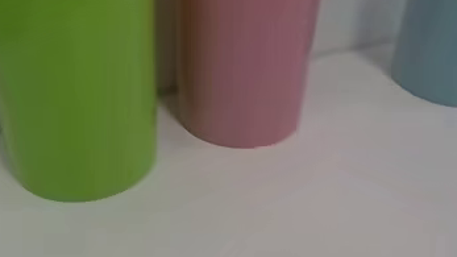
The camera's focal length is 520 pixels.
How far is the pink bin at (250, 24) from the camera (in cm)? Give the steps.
Physical size ≈ 14.6 cm
Edge pixels: (175, 14), (313, 37)
Size in pixels = √((313 - 175)² + (37 - 14)²) = 140 px
Distance from the camera = focal length × physical size / size in pixels = 520 × 14.6 / 140 = 54.2 cm
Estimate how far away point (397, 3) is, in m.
0.780
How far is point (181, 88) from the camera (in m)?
0.595
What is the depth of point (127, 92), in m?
0.459
